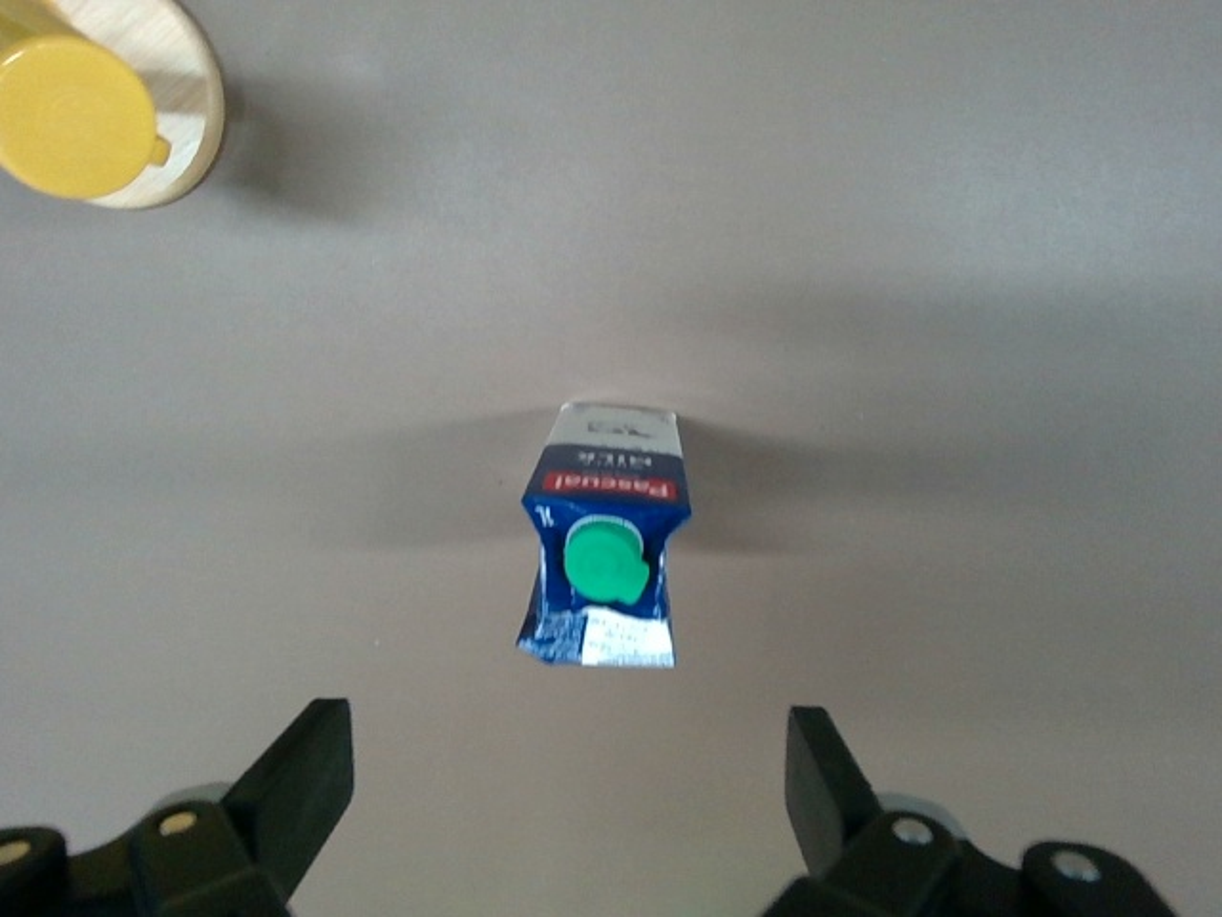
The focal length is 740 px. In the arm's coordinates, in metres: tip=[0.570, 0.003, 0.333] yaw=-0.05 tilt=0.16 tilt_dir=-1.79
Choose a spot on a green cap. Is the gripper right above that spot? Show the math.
Green cap: at (604, 564)
Spot straight below the gripper: (599, 537)
Gap right in the image ≈ 0.002 m
Gap up in the image ≈ -0.012 m
Image right, in the arm's axes = (cos(yaw), sin(yaw)) = (cos(-0.05), sin(-0.05)) = (0.999, -0.050)
Image up, in the arm's axes = (-sin(yaw), cos(yaw)) = (0.050, 0.999)
Move = gap right × image right + gap up × image up = 0.002 × (0.999, -0.050) + (-0.012) × (0.050, 0.999) = (0.001, -0.012) m
New position = tip + move = (0.570, 0.003) + (0.001, -0.012) = (0.571, -0.009) m
Distance to move = √(0.001² + (-0.012)²) = 0.012 m
Lined up (within 0.02 m)? 0.012 < 0.02, so yes
